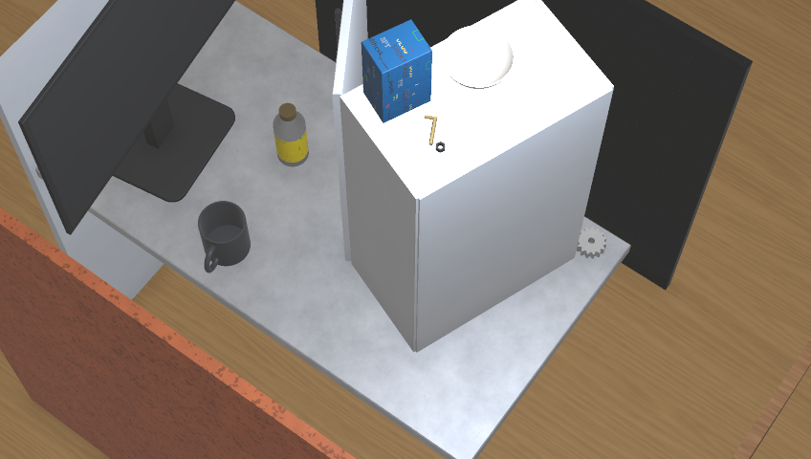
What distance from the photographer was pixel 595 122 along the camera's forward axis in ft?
7.172

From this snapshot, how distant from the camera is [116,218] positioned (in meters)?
2.644

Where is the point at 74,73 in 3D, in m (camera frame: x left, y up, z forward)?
(0.501, 0.236, 2.251)

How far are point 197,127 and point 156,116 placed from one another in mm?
111

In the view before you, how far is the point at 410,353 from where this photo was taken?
2.526m

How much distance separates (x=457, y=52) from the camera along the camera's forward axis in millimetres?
2144

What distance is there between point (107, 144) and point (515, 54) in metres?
0.746

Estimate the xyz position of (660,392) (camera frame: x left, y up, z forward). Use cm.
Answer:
(-55.8, -35.7, 326.2)

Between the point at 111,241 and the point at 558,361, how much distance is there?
1.007 m

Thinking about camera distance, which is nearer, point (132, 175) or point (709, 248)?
point (132, 175)

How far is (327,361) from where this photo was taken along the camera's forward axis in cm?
251.9

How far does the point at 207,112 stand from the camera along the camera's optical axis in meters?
2.734

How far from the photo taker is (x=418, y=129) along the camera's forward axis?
6.879 ft

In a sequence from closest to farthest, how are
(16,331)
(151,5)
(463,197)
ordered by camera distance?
(463,197) → (151,5) → (16,331)

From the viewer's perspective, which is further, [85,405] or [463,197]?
[85,405]

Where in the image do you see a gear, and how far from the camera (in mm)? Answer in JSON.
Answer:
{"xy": [594, 247], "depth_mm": 2600}

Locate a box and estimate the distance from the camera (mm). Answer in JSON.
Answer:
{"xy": [397, 71], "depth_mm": 2003}

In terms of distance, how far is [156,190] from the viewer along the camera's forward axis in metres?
2.659

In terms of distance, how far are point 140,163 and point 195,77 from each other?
0.210 metres
